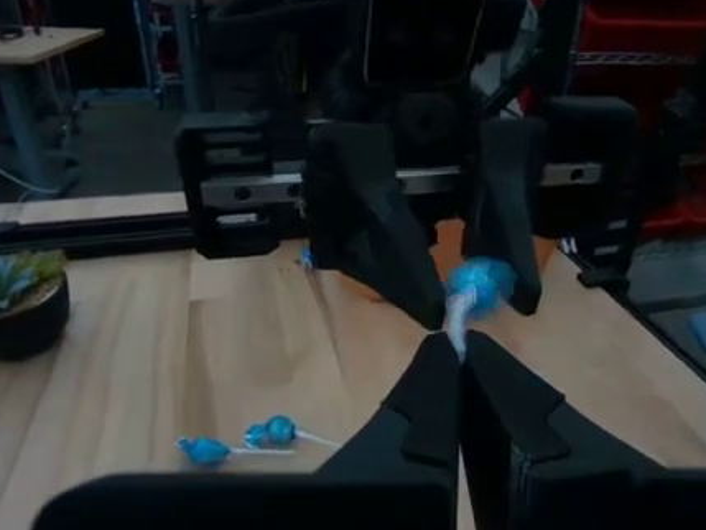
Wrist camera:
### Tell me whether the surface at (315, 303) is closer to the camera than the surface at (622, 402). True or false?
false

### Distance from camera: which is greater, the surface at (142, 27) or the surface at (265, 122)?
the surface at (142, 27)

### I want to know how far the surface at (229, 198) is from the camera. Report lengths in cm.
20.8 centimetres

### For my depth test, please say which of the surface at (433, 119) and the surface at (140, 359) is the farther object.
the surface at (140, 359)

